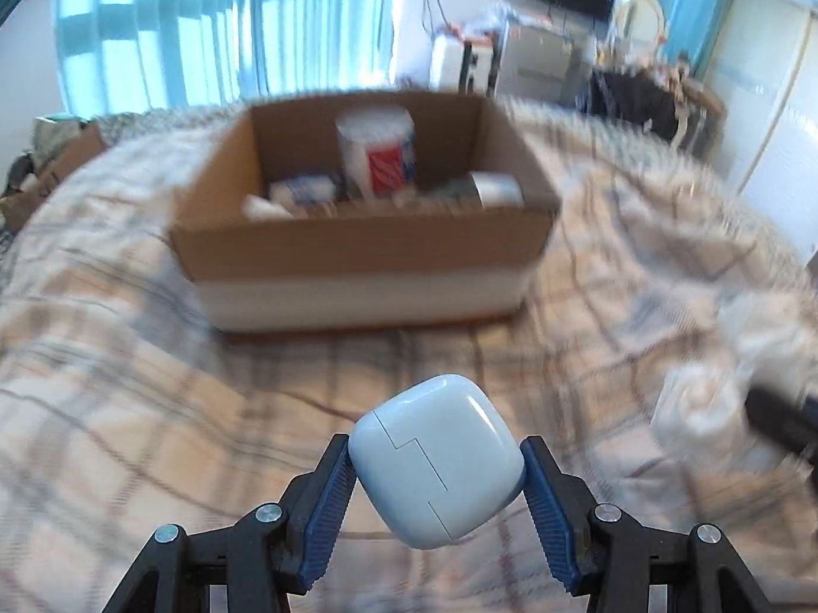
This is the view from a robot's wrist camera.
width check, the pale blue earbud case vs 8 cm: is it wider -> no
I'm trying to figure out if the pale blue earbud case or the cardboard box is closer to the camera. Which? -> That would be the pale blue earbud case.
